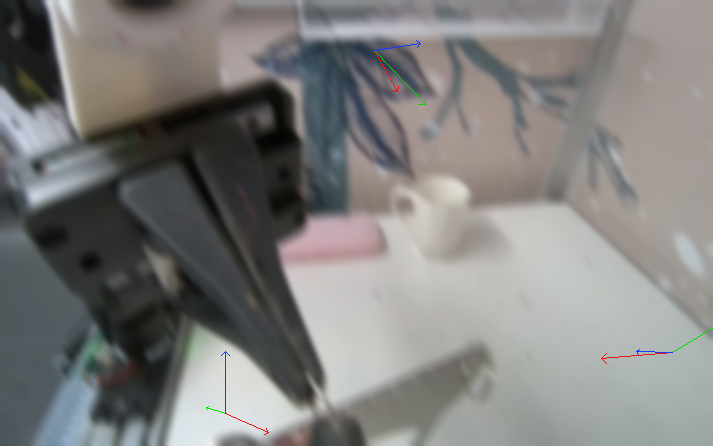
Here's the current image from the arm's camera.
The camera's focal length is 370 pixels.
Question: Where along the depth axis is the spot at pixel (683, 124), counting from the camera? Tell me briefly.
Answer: The depth of the spot at pixel (683, 124) is 0.595m.

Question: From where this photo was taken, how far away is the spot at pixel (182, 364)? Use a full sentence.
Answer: The range from the camera to the spot at pixel (182, 364) is 0.475m.

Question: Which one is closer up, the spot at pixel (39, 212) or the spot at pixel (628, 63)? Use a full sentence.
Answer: Of the spot at pixel (39, 212) and the spot at pixel (628, 63), the one in front from the camera's view is the spot at pixel (39, 212).

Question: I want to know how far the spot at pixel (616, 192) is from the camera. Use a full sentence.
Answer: The range from the camera to the spot at pixel (616, 192) is 0.716m.

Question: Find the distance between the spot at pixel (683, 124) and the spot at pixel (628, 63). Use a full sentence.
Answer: A string stretched from the spot at pixel (683, 124) to the spot at pixel (628, 63) would measure 0.146m.

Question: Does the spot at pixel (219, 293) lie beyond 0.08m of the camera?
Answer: yes

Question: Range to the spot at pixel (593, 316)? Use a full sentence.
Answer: The spot at pixel (593, 316) lies at roughly 0.555m from the camera.

